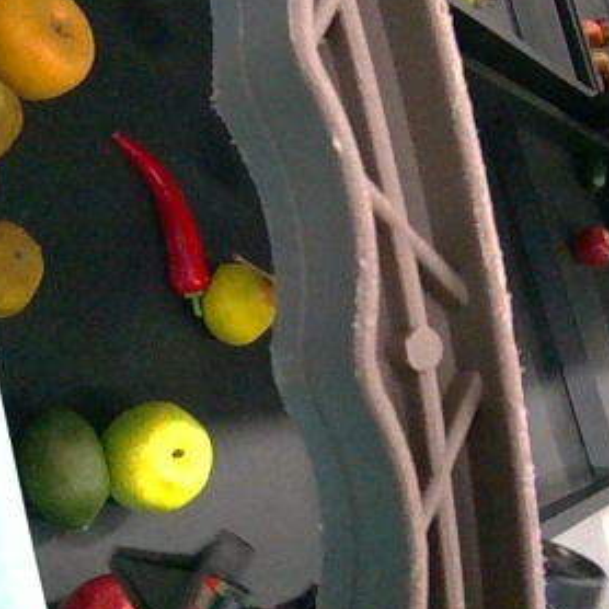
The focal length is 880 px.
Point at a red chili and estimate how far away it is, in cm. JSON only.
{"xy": [167, 213], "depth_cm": 71.3}
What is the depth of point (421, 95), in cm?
7.2
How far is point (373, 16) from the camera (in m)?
0.07
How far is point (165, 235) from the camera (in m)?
0.72
